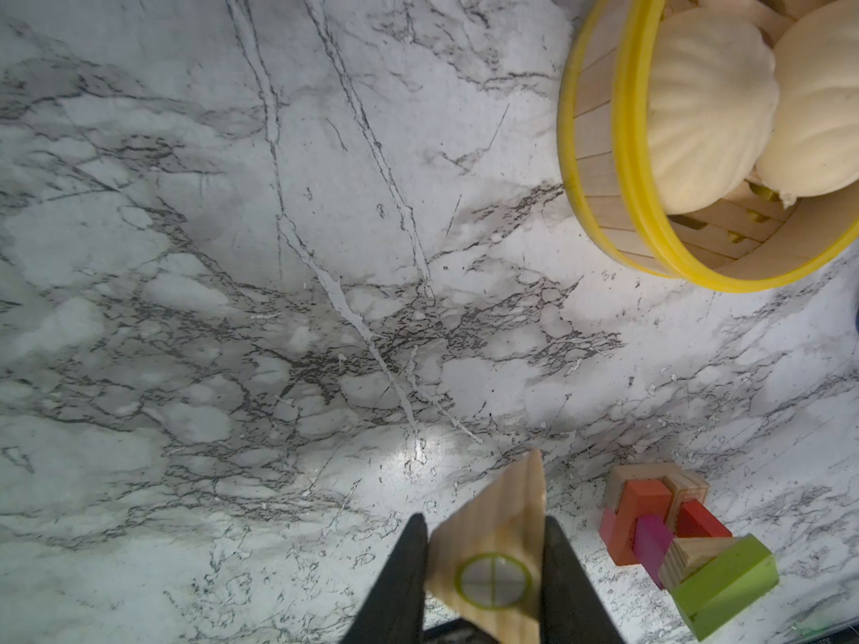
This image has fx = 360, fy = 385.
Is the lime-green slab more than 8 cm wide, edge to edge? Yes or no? No
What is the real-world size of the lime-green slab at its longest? Roughly 6.2 cm
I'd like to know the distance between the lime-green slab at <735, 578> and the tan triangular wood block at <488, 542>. Roughly 21.0 cm
